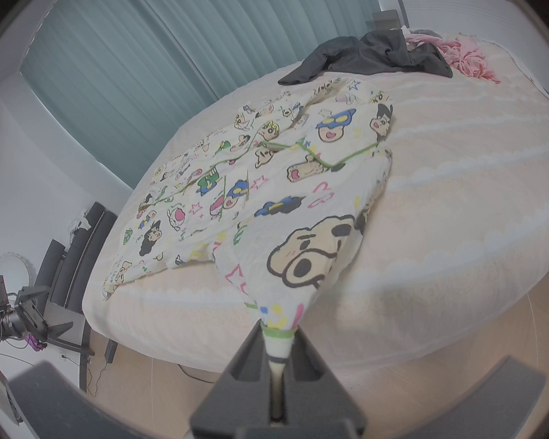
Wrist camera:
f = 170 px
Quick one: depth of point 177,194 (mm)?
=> Roughly 314 millimeters.
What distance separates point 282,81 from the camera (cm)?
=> The camera is 48.0 centimeters from point 282,81.
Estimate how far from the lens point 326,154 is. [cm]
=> Maybe 16.8 centimeters.
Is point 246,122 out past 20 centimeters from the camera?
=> Yep
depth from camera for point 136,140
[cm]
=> 143.0 centimeters.
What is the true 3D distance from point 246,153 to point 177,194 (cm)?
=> Close to 17.5 centimeters.
